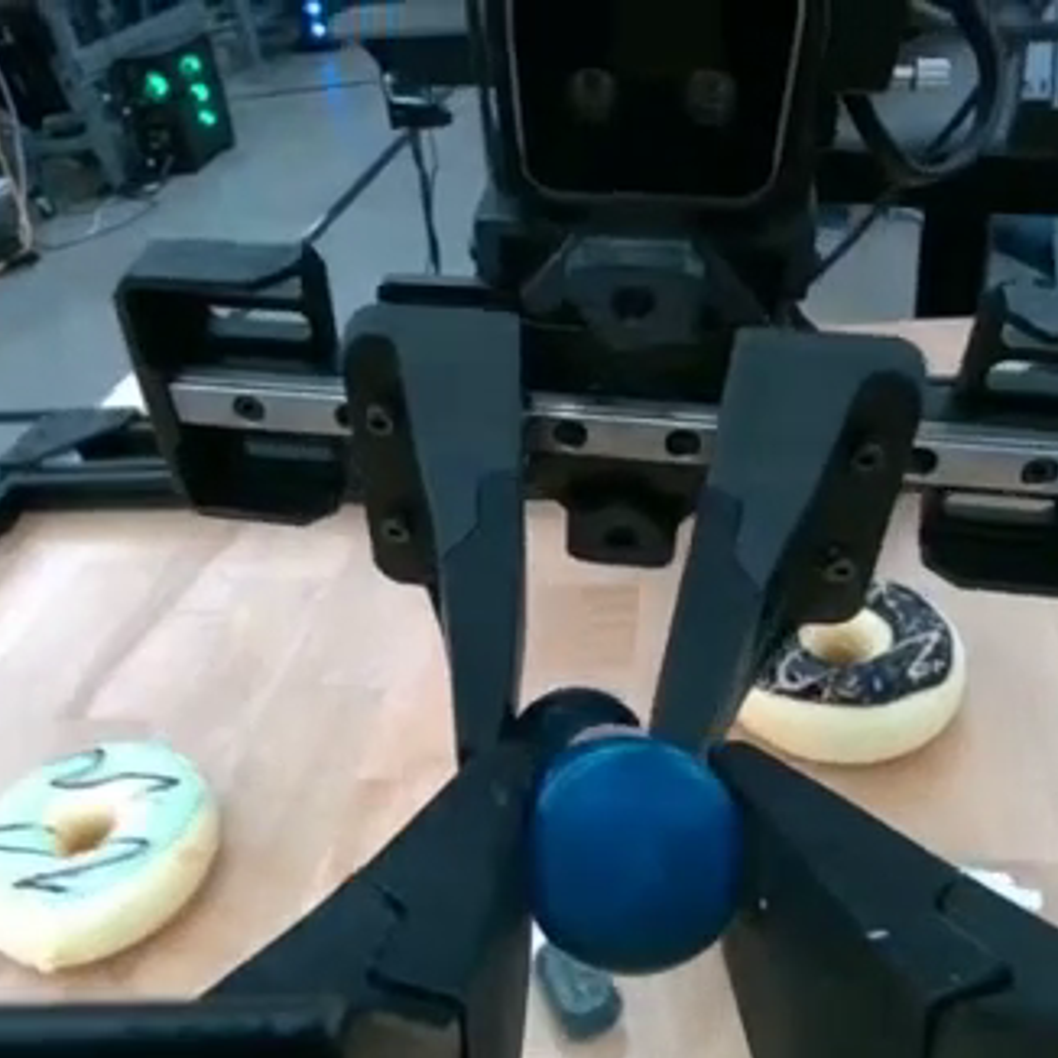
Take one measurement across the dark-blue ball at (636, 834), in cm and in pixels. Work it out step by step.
True size ~ 2.0 cm
Edges: (636, 735), (636, 971)
Apparent size = 971 - 735 = 236 px
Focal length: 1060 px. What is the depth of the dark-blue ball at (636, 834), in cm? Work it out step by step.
Depth = focal length * true size / apparent size = 1060 * 2.0 / 236 = 9.0 cm
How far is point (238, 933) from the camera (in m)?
0.333
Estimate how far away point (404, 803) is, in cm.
36.5
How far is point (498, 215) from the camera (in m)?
0.184
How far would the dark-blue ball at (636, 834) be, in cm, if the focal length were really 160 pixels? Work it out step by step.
Depth = focal length * true size / apparent size = 160 * 2.0 / 236 = 1.4 cm
